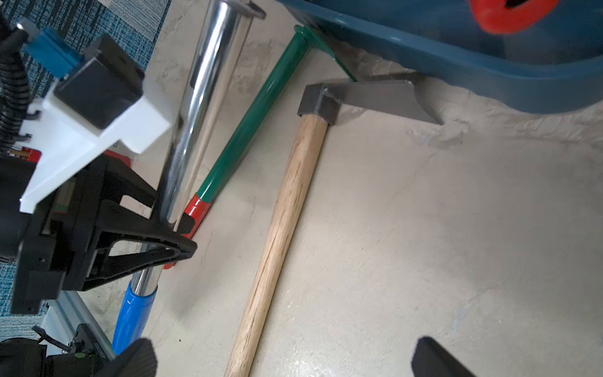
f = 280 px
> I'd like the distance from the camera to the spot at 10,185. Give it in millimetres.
150mm
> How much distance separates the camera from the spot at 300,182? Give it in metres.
0.292m
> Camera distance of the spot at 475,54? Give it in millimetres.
177mm
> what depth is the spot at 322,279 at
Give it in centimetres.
26.7cm
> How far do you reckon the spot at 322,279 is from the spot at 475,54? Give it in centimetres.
19.7cm
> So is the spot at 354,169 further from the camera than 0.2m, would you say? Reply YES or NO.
YES
